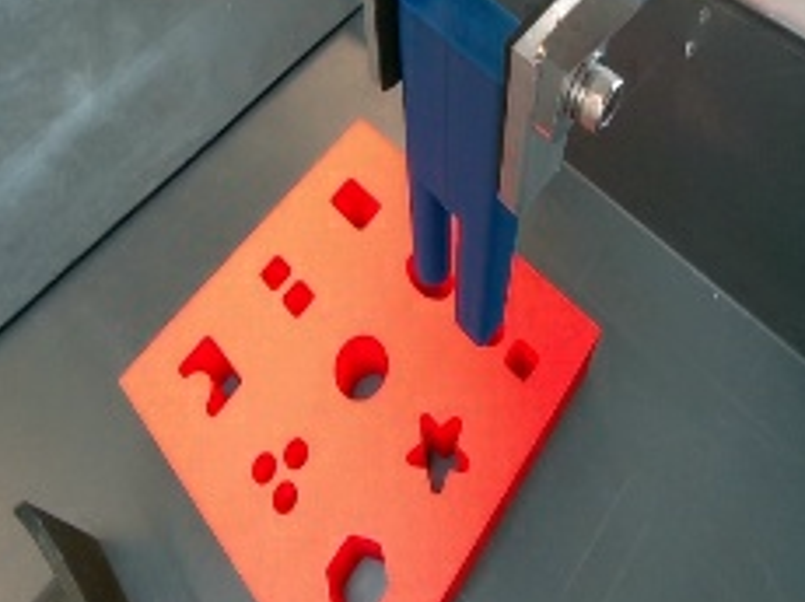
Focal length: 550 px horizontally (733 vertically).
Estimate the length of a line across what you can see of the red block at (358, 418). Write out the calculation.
Actual size ≈ 22.8 cm
Edges: (206, 284), (487, 532)
Size in pixels = √((487 − 206)² + (532 − 284)²) = 375 px
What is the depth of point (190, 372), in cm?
36.8
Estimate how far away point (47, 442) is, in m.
0.393
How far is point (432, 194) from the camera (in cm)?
17.5
